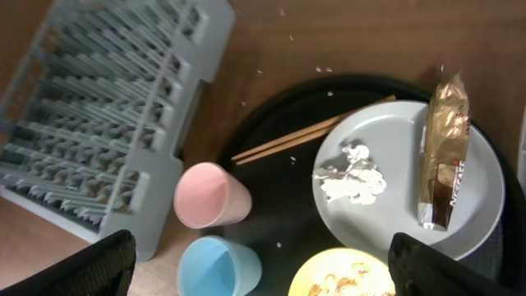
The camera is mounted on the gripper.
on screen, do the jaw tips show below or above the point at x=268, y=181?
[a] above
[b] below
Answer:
b
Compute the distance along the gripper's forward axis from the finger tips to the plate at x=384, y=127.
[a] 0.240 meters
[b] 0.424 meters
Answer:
a
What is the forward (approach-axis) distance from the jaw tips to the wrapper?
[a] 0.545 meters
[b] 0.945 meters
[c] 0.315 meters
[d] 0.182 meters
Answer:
d
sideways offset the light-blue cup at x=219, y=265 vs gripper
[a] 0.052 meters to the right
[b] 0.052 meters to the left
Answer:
b
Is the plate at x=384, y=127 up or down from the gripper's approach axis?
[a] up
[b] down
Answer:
b
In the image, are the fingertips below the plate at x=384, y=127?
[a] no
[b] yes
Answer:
b
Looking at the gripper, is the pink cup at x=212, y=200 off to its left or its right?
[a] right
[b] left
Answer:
b
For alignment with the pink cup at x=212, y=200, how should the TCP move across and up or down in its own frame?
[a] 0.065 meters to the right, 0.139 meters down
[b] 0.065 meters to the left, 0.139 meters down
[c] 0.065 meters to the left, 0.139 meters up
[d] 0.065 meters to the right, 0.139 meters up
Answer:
b
